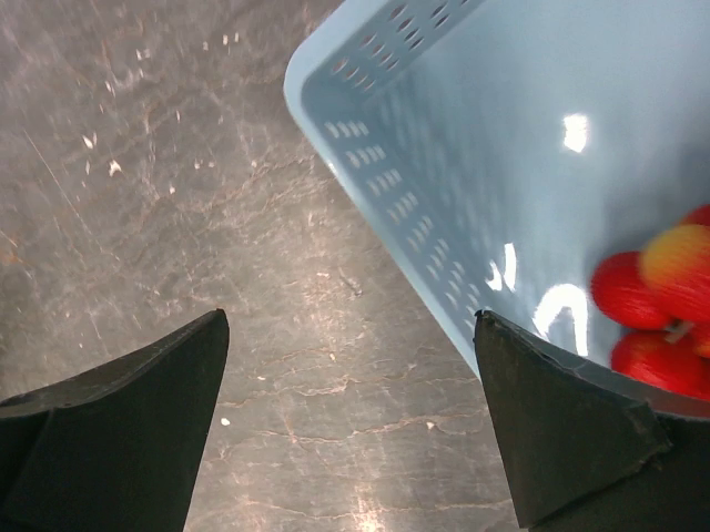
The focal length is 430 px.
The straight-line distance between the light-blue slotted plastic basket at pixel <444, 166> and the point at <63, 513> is 21.9 centimeters.
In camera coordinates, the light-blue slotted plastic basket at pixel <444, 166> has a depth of 24.0 centimeters.
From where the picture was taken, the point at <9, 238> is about 33.7 centimeters away.
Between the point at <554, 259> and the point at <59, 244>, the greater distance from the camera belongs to the point at <59, 244>.
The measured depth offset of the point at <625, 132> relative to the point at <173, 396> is 10.8 centimeters.
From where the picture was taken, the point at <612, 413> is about 7.0 centimeters away.
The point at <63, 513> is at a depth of 6.9 centimeters.
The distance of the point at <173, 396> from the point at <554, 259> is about 20.8 centimeters.
